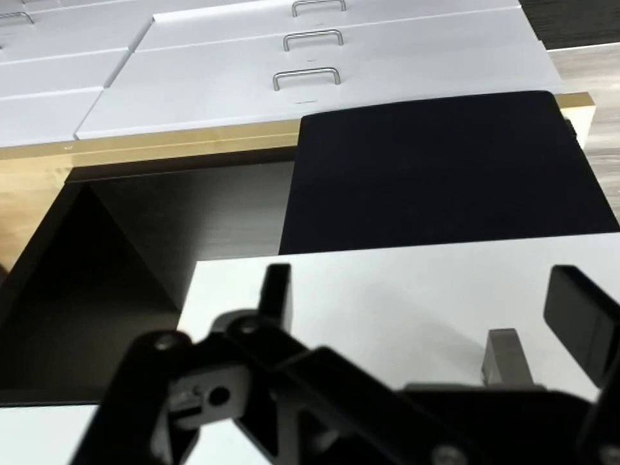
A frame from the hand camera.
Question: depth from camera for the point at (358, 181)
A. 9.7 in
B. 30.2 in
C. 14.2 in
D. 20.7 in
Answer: D. 20.7 in

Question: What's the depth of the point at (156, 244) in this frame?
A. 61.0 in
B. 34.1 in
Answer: B. 34.1 in

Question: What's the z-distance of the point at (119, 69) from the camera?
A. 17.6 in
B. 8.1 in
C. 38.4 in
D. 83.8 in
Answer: C. 38.4 in

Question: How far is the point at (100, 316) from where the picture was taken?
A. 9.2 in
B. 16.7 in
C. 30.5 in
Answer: C. 30.5 in

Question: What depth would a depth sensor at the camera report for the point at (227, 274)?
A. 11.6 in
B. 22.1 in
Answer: A. 11.6 in

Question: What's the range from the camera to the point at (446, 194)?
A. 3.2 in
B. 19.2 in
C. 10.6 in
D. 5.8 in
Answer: B. 19.2 in

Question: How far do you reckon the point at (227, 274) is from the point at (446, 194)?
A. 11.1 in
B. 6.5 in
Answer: A. 11.1 in

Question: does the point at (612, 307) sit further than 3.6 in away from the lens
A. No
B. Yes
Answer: B. Yes

